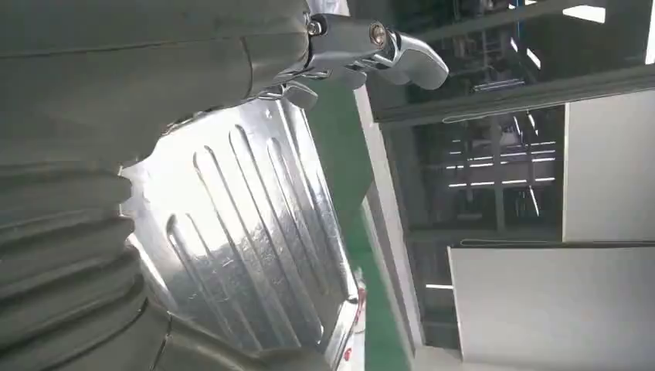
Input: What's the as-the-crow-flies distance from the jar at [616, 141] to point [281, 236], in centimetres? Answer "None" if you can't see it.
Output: None
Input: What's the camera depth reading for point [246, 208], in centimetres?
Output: I'd say 24.7cm.
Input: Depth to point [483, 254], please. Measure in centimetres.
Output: Roughly 212.4cm.
